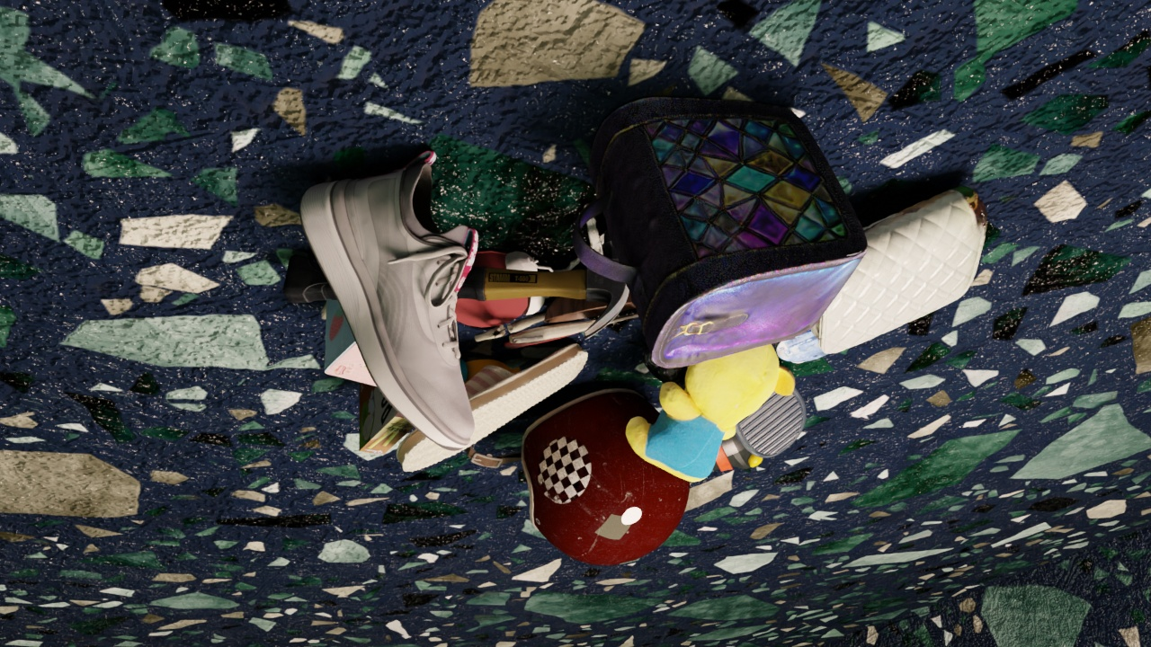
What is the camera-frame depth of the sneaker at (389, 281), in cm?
72.1
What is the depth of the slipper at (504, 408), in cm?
98.7
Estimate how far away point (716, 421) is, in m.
0.947
